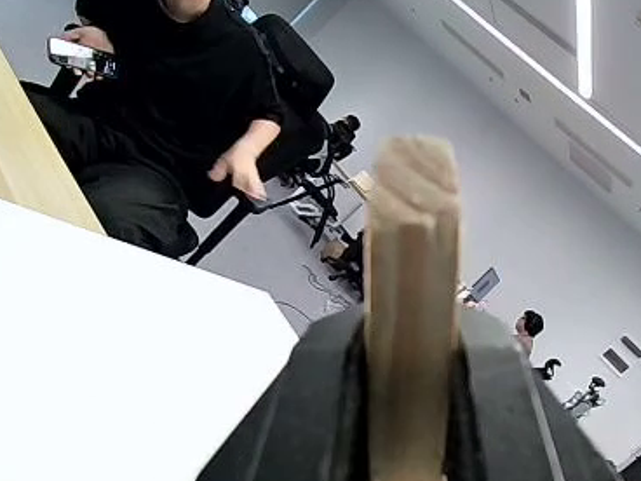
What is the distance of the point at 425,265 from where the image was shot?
67mm

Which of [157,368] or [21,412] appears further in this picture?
[157,368]

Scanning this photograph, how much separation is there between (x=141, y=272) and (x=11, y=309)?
0.18 metres

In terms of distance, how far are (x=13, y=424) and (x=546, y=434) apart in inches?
13.83

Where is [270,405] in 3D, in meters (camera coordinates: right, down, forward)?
(-0.006, 0.021, 0.068)

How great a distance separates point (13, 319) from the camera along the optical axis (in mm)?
396

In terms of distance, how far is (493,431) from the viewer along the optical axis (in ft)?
0.19

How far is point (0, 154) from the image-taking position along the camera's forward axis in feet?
1.92

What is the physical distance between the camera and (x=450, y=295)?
0.225 ft

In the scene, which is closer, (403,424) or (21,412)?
(403,424)

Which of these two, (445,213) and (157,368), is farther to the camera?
(157,368)

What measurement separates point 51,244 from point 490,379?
503 mm

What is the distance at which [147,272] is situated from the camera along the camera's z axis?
590 mm

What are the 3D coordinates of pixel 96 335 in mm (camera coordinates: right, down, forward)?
(-177, 77, 452)

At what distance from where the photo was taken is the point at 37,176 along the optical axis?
23.98 inches

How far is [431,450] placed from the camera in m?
0.08

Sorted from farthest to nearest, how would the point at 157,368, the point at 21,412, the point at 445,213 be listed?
the point at 157,368
the point at 21,412
the point at 445,213

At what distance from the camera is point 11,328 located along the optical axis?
38.8 cm

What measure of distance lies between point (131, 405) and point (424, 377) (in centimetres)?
39.3

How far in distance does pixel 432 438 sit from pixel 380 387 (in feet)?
0.04

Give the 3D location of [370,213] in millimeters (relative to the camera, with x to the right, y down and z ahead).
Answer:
(7, -3, 69)

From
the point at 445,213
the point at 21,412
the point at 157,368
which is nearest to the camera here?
the point at 445,213

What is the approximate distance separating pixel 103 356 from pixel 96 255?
140mm
